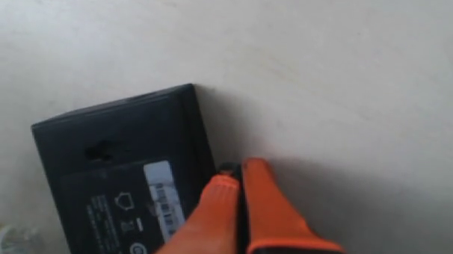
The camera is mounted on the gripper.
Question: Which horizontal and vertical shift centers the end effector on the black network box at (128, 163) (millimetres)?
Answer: Left: 36 mm, then up: 11 mm.

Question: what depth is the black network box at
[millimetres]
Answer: 117 mm.

